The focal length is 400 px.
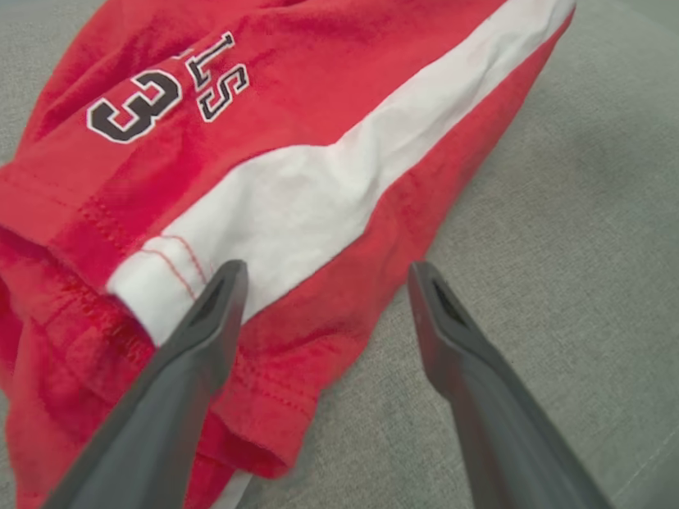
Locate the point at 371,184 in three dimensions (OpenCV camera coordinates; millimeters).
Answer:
(10, -23, 130)

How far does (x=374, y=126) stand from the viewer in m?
0.14

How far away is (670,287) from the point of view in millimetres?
205

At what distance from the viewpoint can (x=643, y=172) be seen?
0.23 meters

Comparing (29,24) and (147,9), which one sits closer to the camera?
(147,9)

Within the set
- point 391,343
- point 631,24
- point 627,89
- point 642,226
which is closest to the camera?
point 391,343

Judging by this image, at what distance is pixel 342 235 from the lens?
126mm

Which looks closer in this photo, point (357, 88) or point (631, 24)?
point (357, 88)

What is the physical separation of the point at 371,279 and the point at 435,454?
6.7cm

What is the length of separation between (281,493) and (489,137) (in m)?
0.15

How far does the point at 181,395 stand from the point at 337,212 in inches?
2.92

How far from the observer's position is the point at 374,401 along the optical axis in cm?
14.3

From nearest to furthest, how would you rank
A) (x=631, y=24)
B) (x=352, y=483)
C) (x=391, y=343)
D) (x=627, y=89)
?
(x=352, y=483) → (x=391, y=343) → (x=627, y=89) → (x=631, y=24)

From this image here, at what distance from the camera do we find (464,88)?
0.508 ft

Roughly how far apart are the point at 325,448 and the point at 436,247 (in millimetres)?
93

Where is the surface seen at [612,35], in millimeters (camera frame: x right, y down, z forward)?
(221, -178, 326)

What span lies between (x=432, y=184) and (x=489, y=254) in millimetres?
53

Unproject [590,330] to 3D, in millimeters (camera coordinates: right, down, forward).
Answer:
(110, 34, 181)

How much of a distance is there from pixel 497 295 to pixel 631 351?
0.229 ft

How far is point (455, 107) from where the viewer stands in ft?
0.50

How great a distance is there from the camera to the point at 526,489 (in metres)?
0.06

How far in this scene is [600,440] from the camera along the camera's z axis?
6.50 inches

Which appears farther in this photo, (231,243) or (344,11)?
(344,11)
